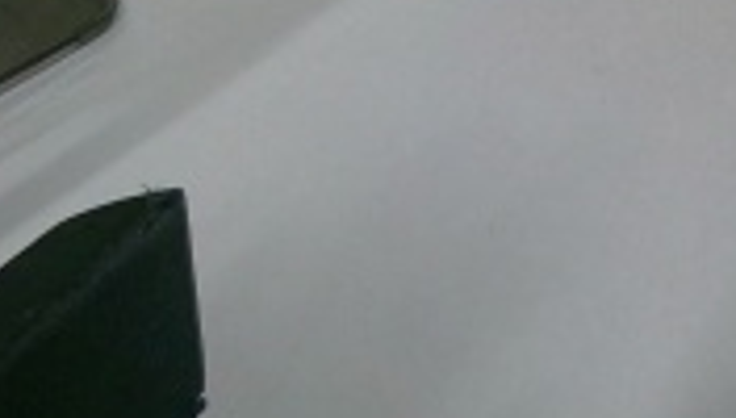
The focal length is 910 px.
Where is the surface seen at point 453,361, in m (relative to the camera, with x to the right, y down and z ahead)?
(0.015, 0.026, 0.154)

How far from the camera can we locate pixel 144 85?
19.8 centimetres

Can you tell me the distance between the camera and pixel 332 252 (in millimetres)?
169

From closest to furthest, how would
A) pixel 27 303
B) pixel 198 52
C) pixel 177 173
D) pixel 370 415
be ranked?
pixel 27 303 < pixel 370 415 < pixel 177 173 < pixel 198 52

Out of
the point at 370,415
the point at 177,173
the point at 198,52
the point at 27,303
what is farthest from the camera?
the point at 198,52

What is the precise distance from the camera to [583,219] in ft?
0.56

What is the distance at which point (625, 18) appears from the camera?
0.21 metres

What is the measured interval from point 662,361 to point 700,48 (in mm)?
85

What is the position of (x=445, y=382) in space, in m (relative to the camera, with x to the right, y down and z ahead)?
(0.013, 0.029, 0.151)

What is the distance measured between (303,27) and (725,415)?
123 mm

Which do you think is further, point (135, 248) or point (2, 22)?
point (2, 22)

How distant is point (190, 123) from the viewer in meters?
0.19

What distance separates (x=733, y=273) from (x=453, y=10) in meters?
0.09

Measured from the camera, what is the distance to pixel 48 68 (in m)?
0.20

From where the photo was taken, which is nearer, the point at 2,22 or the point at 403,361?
the point at 403,361

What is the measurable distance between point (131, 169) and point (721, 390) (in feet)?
0.38

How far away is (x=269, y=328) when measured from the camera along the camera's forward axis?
0.522ft

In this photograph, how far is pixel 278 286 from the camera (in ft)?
0.54

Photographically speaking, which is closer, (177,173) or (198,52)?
(177,173)

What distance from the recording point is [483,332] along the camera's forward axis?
15.7 cm

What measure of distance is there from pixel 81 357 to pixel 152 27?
144 millimetres

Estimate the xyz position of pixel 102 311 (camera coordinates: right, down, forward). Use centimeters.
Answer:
(-2.1, 0.8, 8.0)
